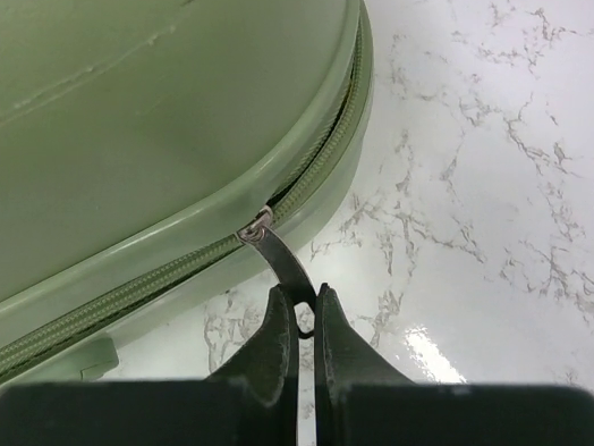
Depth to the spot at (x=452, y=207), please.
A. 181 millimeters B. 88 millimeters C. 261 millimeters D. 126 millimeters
C
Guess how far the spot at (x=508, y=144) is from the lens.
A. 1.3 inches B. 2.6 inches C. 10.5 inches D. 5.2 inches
C
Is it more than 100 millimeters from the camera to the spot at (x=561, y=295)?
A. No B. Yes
B
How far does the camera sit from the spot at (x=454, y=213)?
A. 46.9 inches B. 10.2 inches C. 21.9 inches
B
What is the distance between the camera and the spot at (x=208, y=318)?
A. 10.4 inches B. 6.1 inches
A
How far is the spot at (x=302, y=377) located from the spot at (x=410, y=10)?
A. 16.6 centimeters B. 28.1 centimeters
B
